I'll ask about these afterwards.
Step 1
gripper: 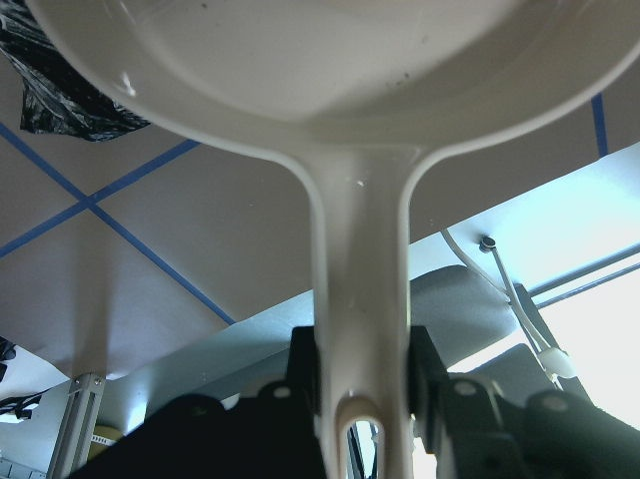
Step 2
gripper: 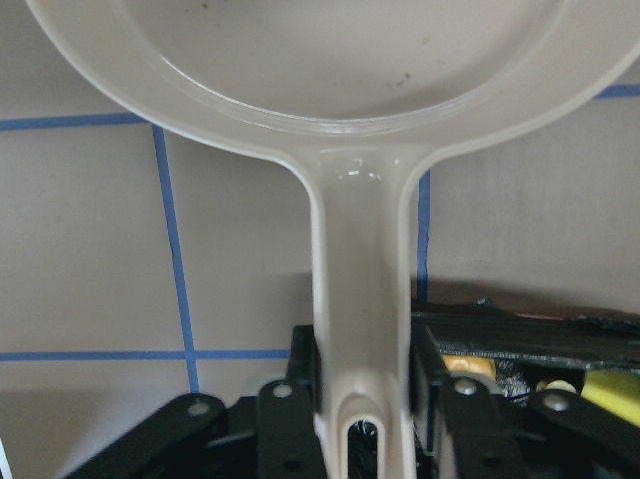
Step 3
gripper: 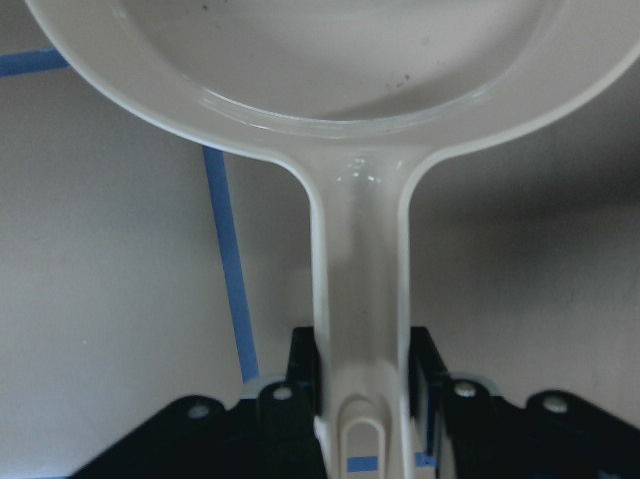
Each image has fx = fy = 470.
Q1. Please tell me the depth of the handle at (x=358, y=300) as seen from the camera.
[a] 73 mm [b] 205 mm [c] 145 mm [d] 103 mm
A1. [c] 145 mm

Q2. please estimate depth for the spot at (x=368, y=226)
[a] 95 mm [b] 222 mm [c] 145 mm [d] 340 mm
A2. [c] 145 mm

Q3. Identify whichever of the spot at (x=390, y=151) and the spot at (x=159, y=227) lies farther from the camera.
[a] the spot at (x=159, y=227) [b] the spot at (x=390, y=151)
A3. [a] the spot at (x=159, y=227)

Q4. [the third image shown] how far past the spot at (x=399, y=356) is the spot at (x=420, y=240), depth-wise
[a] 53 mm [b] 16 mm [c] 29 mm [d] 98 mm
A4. [d] 98 mm

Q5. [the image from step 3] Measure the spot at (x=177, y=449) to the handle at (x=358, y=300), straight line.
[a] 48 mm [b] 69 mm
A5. [b] 69 mm

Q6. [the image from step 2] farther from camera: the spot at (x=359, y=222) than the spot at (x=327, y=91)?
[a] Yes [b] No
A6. [b] No

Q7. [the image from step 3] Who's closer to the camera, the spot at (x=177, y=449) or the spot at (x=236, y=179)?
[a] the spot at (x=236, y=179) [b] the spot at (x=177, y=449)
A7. [b] the spot at (x=177, y=449)

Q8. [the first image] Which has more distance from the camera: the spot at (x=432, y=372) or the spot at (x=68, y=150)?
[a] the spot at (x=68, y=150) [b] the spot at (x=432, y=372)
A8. [a] the spot at (x=68, y=150)

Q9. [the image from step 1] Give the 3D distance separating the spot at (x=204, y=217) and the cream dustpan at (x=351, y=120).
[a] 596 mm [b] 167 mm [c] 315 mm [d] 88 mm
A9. [c] 315 mm

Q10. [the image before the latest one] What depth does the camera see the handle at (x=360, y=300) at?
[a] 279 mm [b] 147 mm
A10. [b] 147 mm

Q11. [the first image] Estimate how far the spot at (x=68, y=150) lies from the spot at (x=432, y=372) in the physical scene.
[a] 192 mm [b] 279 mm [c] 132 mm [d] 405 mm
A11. [d] 405 mm

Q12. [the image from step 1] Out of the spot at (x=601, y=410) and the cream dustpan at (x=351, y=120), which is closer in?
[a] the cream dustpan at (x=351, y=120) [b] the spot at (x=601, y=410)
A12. [b] the spot at (x=601, y=410)

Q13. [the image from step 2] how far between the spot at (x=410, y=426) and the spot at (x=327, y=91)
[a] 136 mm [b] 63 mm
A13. [a] 136 mm

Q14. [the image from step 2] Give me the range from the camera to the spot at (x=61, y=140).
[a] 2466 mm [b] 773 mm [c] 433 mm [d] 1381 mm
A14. [c] 433 mm

